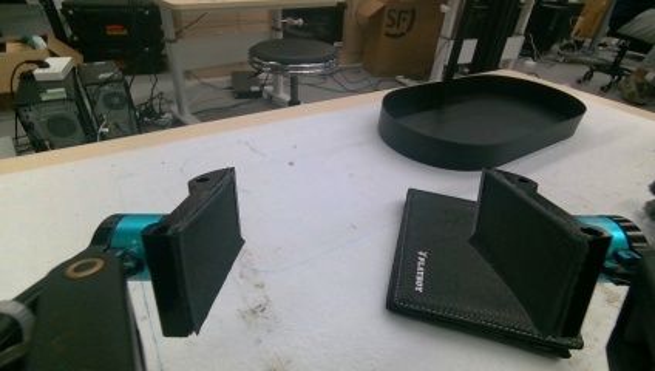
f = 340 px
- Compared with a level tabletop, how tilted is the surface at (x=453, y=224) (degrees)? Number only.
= 3
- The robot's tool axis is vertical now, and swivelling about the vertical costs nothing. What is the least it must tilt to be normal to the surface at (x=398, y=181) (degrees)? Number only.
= 0
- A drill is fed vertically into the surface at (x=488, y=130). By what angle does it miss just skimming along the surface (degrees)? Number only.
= 89
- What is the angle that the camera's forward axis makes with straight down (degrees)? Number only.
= 56
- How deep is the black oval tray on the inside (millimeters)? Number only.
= 30
